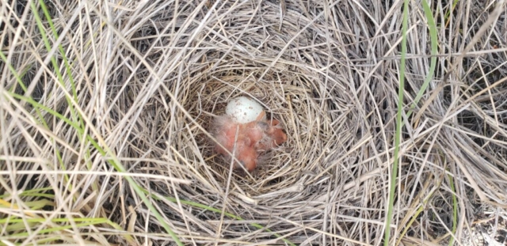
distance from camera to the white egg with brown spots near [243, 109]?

approximately 26.5 cm

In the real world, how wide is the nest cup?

approximately 6.8 cm

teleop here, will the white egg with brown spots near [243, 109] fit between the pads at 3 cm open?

yes

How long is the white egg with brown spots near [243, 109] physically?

approximately 1.8 cm

